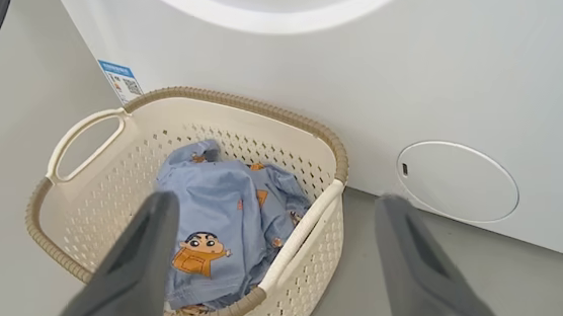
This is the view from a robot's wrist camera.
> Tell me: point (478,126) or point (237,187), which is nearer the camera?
point (478,126)
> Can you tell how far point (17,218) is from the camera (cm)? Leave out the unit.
66.6
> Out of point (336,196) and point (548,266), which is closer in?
point (336,196)
